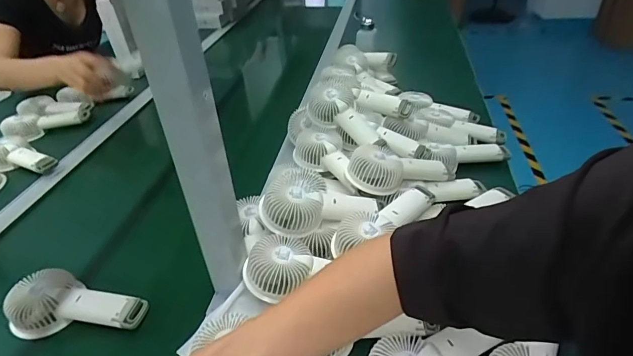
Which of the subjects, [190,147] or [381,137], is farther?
[381,137]

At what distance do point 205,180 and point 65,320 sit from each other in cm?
28.2

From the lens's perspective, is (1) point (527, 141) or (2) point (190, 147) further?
(1) point (527, 141)

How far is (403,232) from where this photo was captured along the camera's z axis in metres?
0.38

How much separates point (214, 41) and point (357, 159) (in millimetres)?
1032

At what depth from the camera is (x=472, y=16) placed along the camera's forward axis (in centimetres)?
217.8

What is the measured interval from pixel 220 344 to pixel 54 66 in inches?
30.31

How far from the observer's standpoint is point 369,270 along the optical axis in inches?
14.78

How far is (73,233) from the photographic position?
0.80 meters

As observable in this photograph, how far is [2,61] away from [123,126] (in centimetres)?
33.7

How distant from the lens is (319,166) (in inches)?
26.40

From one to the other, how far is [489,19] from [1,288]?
2633 mm

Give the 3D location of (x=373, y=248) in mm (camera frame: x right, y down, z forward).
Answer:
(56, 70, 390)

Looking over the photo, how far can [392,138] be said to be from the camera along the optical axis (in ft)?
2.25

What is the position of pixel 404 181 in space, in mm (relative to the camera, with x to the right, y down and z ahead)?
(140, 6, 629)

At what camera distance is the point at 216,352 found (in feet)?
1.01

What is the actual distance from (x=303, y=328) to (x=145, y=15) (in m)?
0.29

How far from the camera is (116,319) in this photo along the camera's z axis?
0.49 metres

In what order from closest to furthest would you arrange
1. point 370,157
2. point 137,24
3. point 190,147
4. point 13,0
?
point 137,24, point 190,147, point 370,157, point 13,0

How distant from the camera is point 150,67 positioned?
35.0 centimetres

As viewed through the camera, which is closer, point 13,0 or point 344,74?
point 344,74

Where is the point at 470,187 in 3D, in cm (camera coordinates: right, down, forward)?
(24.6, 1.6, 63.3)

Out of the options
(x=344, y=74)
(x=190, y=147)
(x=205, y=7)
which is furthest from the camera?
(x=205, y=7)
